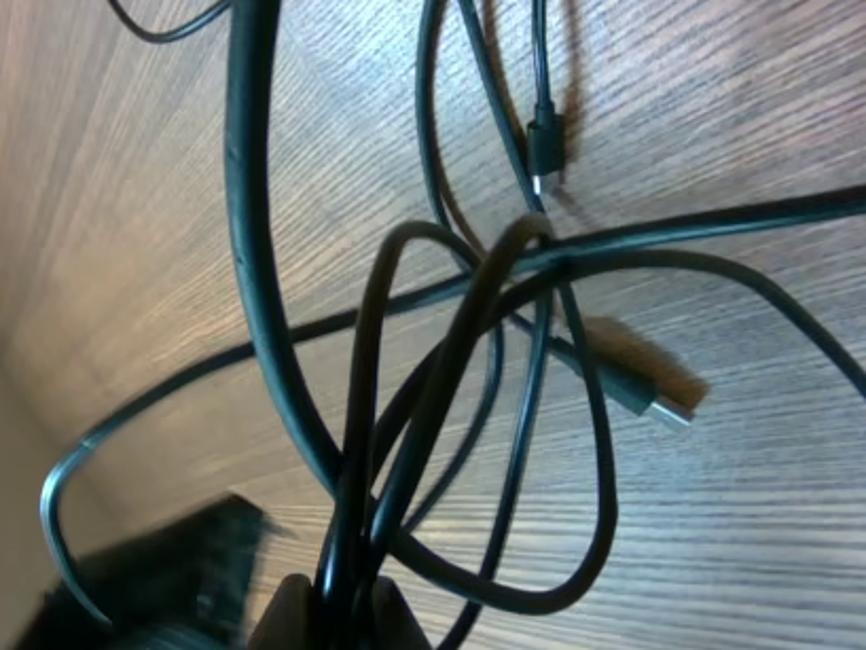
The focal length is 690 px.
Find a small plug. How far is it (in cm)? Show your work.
Position in the image: (549, 125)
Edges: (546, 102), (546, 176)
Apparent span = 176 - 102 = 74 px
True span ≈ 2.1 cm
Distance from the camera = focal length × true span / apparent span = 690 × 2.1 / 74 = 19.6 cm
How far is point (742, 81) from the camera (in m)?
0.162
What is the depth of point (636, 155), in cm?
18.7
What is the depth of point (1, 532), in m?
0.737
